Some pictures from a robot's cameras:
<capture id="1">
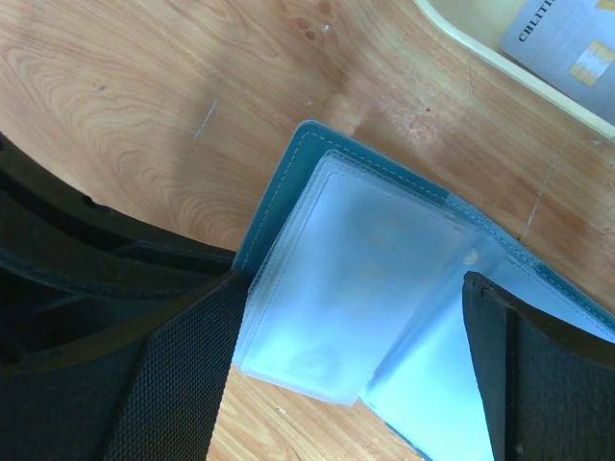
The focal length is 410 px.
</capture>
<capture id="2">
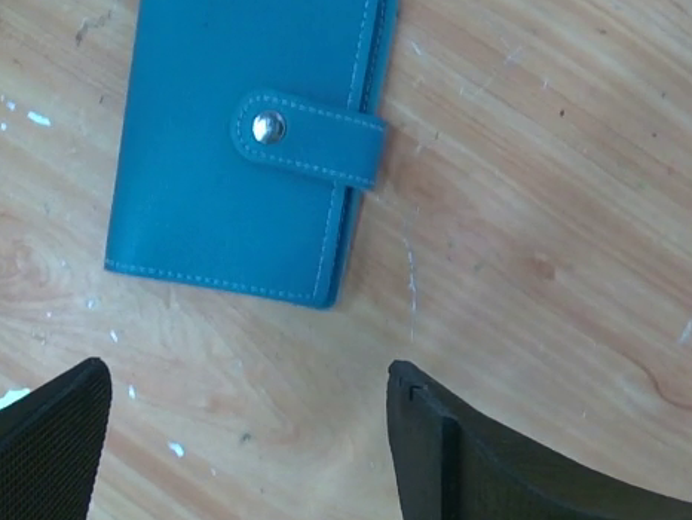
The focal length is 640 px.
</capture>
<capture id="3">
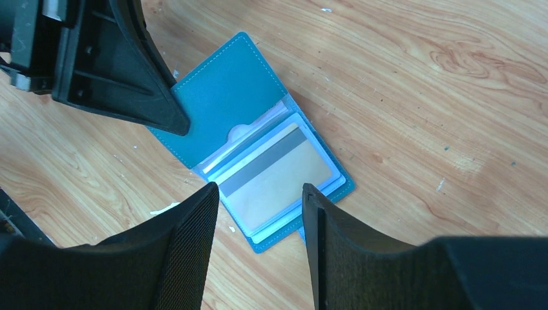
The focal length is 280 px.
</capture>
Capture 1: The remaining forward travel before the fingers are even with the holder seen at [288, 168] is 23mm.
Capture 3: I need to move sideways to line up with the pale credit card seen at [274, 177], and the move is 8mm to the right.
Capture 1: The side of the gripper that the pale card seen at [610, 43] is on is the right.
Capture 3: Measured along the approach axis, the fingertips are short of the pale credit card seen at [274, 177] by 54mm.
